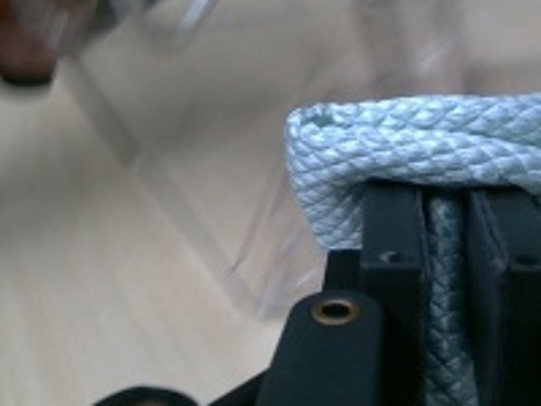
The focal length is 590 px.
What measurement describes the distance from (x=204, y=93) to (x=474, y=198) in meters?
0.284

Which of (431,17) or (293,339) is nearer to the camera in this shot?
(293,339)

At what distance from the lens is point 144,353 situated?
23.5 centimetres

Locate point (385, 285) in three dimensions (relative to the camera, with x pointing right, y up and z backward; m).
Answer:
(0.014, -0.010, -0.071)

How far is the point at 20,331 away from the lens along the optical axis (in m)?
0.269

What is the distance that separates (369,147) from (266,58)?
0.920 ft

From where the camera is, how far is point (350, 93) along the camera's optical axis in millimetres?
303

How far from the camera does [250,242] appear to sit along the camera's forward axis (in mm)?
255

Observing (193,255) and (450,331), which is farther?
(193,255)

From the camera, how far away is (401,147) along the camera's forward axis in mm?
88

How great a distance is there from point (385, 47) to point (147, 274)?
0.174m

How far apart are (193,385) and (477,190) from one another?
0.510ft

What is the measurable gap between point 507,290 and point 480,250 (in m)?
0.012

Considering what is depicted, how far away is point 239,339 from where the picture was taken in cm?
22.2

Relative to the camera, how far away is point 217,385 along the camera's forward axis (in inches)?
8.35

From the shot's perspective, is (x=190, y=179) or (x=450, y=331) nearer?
(x=450, y=331)

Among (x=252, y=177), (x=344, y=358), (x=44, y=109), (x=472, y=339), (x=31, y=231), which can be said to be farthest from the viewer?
(x=44, y=109)

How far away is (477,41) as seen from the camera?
0.971 feet

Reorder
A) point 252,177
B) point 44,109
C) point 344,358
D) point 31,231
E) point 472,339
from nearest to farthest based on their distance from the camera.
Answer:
point 344,358 → point 472,339 → point 252,177 → point 31,231 → point 44,109

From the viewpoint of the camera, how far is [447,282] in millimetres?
88

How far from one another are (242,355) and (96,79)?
0.859ft

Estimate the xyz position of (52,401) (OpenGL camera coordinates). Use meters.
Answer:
(-0.077, -0.072, -0.235)

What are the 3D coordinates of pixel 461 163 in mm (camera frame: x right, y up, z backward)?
(29, 6, -85)
